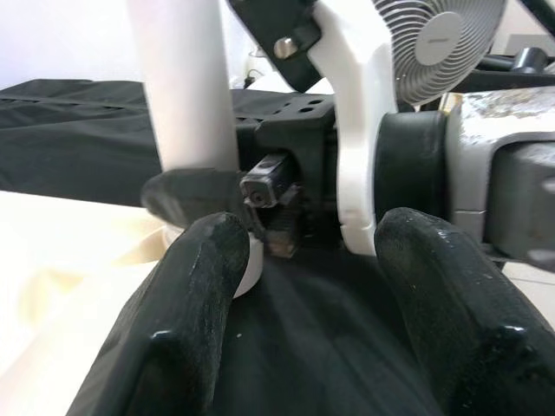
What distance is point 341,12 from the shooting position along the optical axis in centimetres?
8.8

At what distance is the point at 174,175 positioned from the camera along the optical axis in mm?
137

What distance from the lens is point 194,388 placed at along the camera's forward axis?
0.197 feet

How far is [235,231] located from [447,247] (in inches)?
2.08

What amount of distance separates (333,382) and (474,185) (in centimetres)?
11.0

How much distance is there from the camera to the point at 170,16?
0.387 ft

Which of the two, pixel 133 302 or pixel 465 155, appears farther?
pixel 465 155

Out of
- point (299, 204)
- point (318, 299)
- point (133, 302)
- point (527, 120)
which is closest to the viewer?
point (133, 302)

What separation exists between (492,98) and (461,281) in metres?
0.066

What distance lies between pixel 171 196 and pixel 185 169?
12 millimetres

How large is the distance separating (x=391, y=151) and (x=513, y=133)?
0.031 metres

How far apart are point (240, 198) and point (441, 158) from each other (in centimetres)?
6.3

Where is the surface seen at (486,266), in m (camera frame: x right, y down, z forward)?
(0.038, 0.011, 0.065)

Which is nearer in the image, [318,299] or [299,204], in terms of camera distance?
[299,204]

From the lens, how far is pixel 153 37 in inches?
4.78

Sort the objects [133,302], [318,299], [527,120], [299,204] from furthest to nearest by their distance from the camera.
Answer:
[318,299]
[299,204]
[527,120]
[133,302]

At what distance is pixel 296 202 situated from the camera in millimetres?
120

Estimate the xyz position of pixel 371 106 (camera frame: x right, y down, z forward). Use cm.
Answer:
(2.6, -2.9, 10.1)

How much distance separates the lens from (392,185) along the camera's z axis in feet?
0.344

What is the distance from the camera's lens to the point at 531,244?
0.089 m

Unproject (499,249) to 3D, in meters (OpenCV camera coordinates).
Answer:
(0.060, 0.011, 0.096)

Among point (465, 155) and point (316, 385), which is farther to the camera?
point (316, 385)

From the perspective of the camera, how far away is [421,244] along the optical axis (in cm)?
7.8
